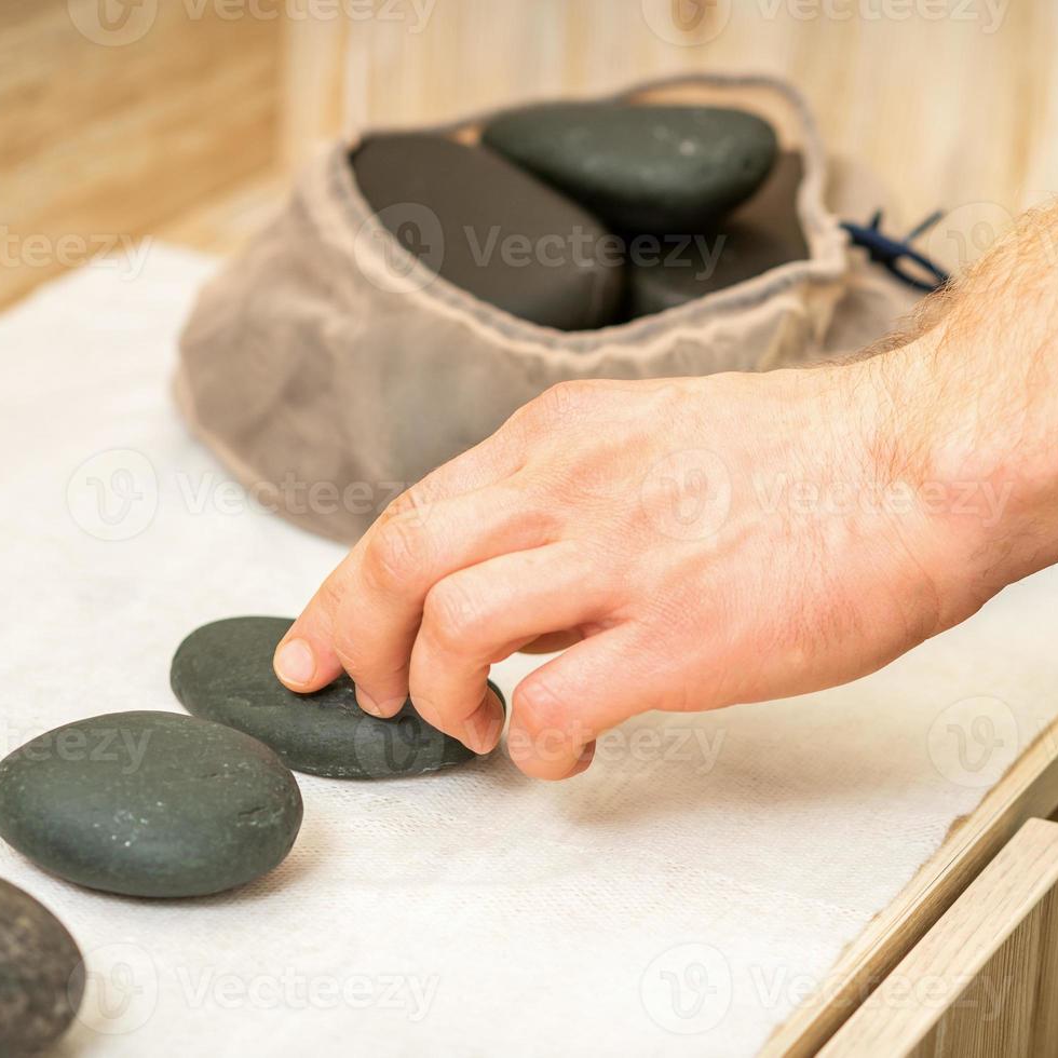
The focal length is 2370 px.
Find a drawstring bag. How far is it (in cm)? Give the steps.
Location: (453, 362)
Edges: (180, 399), (872, 203)
Size in pixels = sqrt((872 - 180)^2 + (399 - 203)^2) = 719 px
True size ≈ 20.4 cm
Distance = focal length * true size / size in pixels = 2370 * 20.4 / 719 = 67.2 cm
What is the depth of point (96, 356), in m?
0.754
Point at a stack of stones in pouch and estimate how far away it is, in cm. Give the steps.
Location: (592, 205)
Edges: (369, 205), (795, 208)
Size in pixels = sqrt((795 - 369)^2 + (208 - 205)^2) = 426 px
True size ≈ 12.7 cm
Distance = focal length * true size / size in pixels = 2370 * 12.7 / 426 = 70.7 cm
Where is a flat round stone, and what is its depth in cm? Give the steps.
Location: (301, 719)
Edges: (177, 652), (460, 763)
Size in pixels = sqrt((460 - 177)^2 + (763 - 652)^2) = 304 px
True size ≈ 7.2 cm
Distance = focal length * true size / size in pixels = 2370 * 7.2 / 304 = 56.1 cm
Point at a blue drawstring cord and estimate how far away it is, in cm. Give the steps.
Location: (898, 251)
Edges: (839, 220), (946, 281)
Size in pixels = sqrt((946 - 839)^2 + (281 - 220)^2) = 123 px
True size ≈ 3.7 cm
Distance = focal length * true size / size in pixels = 2370 * 3.7 / 123 = 71.3 cm
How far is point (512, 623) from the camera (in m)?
0.519
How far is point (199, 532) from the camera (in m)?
0.665
